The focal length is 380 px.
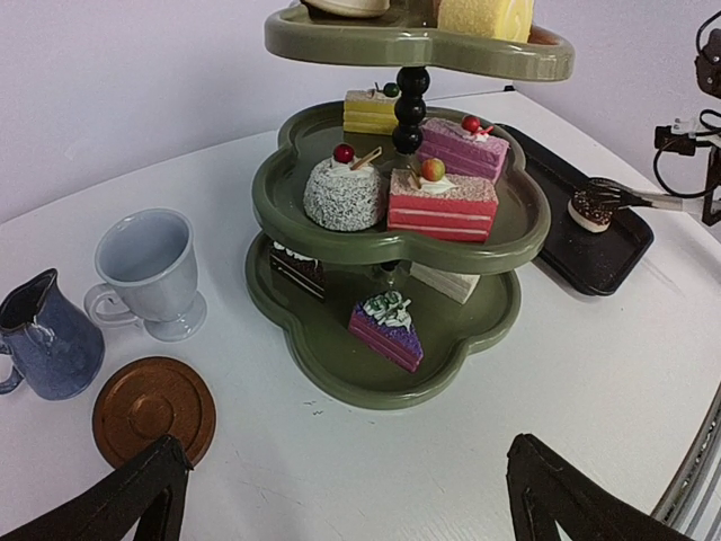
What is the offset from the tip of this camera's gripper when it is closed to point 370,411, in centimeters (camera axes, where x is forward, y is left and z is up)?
(20.2, -1.7, -6.8)

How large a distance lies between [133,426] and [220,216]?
0.867 ft

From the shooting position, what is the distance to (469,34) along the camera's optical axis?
16.3 cm

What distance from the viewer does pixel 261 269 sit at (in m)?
0.378

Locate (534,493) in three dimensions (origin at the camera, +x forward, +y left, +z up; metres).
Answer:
(0.077, -0.046, -0.058)

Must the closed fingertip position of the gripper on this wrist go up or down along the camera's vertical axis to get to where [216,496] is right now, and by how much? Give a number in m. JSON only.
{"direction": "down", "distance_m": 0.120}

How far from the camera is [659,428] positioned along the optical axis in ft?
0.908

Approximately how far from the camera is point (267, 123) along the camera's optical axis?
0.606 m

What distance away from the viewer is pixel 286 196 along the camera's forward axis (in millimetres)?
263

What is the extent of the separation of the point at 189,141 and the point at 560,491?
0.619 m

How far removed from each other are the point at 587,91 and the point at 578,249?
0.523m

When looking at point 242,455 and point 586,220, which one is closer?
point 242,455

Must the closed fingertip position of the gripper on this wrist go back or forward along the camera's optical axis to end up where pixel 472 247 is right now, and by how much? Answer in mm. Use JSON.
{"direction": "forward", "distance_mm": 127}

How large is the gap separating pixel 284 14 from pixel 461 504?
360 mm

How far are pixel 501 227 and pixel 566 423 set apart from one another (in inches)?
7.78

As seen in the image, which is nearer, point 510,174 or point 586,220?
point 510,174

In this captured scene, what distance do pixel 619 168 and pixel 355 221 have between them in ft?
2.267

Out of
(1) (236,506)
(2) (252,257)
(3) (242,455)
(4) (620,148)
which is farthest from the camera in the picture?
(4) (620,148)

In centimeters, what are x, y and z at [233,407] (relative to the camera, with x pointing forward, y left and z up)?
(28.8, 9.4, -11.7)

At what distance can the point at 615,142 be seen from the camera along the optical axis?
27.49 inches

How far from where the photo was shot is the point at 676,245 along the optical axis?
1.572 feet

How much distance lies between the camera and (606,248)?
451 millimetres

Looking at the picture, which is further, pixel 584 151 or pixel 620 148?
pixel 620 148

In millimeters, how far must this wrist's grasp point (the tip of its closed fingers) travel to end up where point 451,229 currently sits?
169

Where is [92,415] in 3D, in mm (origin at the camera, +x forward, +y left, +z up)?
(254, 215, -127)

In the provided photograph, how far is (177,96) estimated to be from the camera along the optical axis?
48.8 centimetres

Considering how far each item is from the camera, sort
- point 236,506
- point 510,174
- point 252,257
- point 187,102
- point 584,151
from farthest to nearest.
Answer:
point 584,151 > point 187,102 > point 252,257 > point 510,174 > point 236,506
